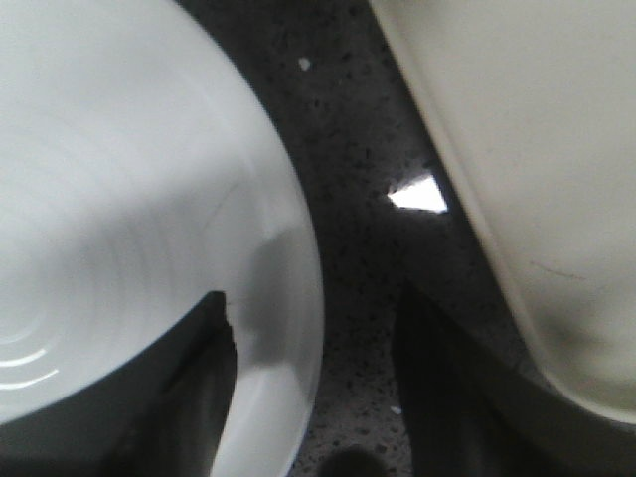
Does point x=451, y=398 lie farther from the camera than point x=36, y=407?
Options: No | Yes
No
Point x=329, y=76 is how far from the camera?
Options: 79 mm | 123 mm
123 mm
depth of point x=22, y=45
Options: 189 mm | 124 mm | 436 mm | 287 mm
124 mm
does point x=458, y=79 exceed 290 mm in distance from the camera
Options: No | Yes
No
